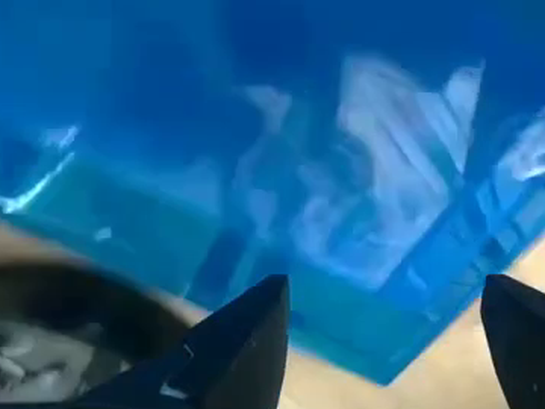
the point at column 233, row 387 depth (cm) = 6.6
the point at column 303, row 238 camera depth (cm) = 15.9
depth reading for the point at column 46, row 223 (cm) = 16.4
range to the point at column 394, row 131 (cm) = 13.8
